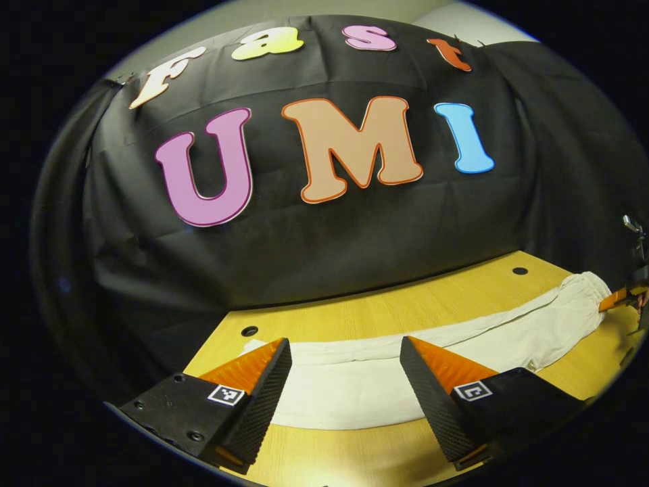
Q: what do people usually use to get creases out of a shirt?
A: an iron
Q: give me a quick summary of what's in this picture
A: A fisheye view of a gripper's two black and orange jaws over a wooden table with a pale cloth item on it, in front of a black curtain with colourful letters.
Q: Camera distance of the wooden table at (x=399, y=307), in cm?
A: 53.4 centimetres
Q: What distance separates the point at (x=354, y=388) from the point at (x=250, y=326), in cm?
A: 39.0 centimetres
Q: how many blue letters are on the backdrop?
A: one
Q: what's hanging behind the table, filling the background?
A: a black curtain
Q: Checking: how far is the point at (x=354, y=388) from my camera right now, in cm?
A: 31.9 centimetres
Q: Which has the lower depth value, the point at (x=380, y=398) or the point at (x=218, y=225)?
A: The point at (x=380, y=398)
